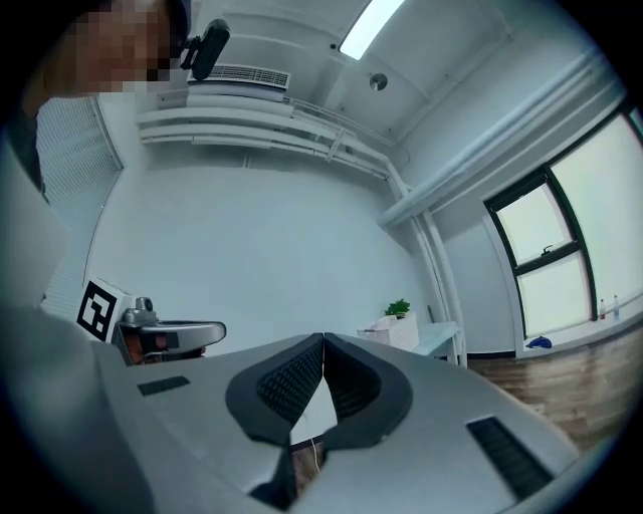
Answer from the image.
the spot at pixel column 407, row 204 camera depth - 152cm
the spot at pixel column 223, row 159 camera depth - 130cm
the spot at pixel column 336, row 176 camera depth - 192cm
the spot at pixel column 247, row 315 camera depth - 97cm
the spot at pixel column 382, row 286 camera depth - 157cm
